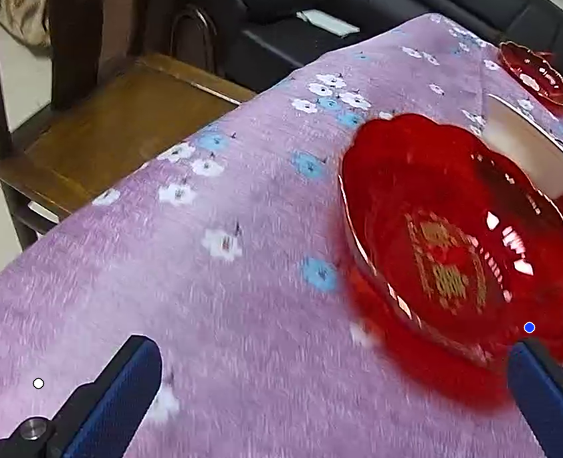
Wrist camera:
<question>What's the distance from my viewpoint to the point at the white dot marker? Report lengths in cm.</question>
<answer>Approx. 14.3 cm.</answer>
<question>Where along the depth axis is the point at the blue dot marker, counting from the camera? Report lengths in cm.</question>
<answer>Approx. 22.5 cm.</answer>
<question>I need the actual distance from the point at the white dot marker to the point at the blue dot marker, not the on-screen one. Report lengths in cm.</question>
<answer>Approx. 27.5 cm.</answer>
